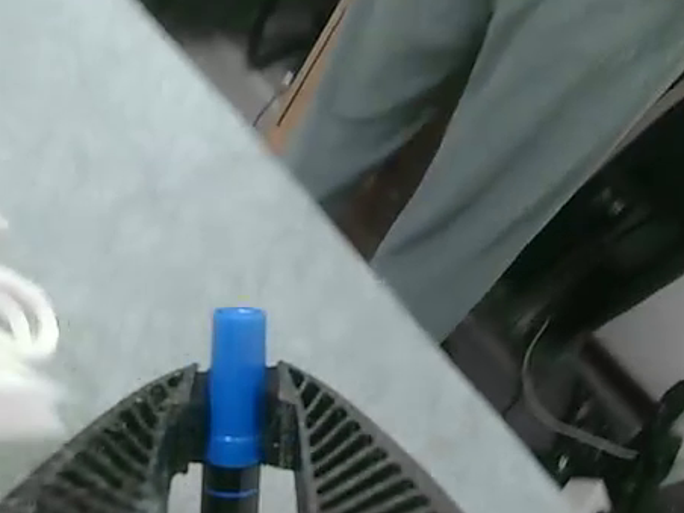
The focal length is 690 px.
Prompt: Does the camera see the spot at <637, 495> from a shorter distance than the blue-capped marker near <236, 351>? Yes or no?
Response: no

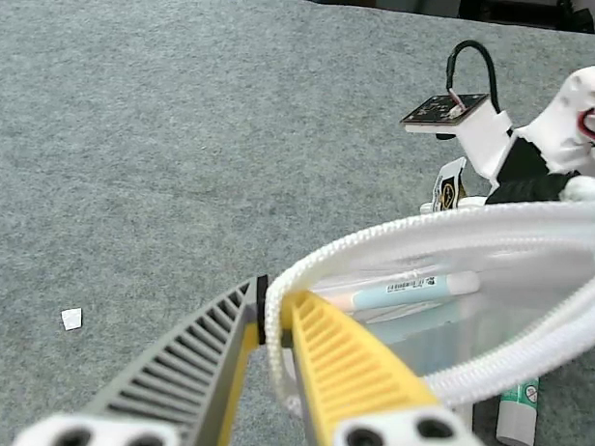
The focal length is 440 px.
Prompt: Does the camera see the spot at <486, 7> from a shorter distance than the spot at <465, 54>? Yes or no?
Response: no

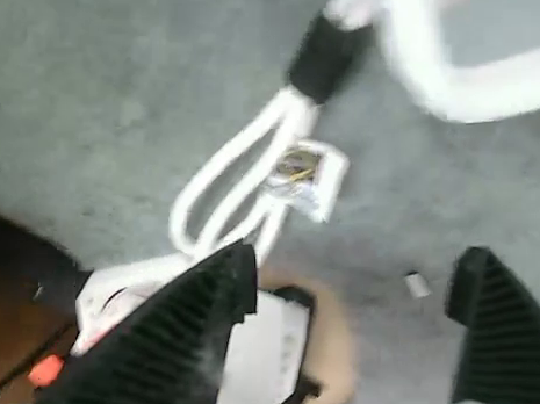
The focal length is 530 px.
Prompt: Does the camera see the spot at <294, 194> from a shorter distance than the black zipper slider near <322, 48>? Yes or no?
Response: no

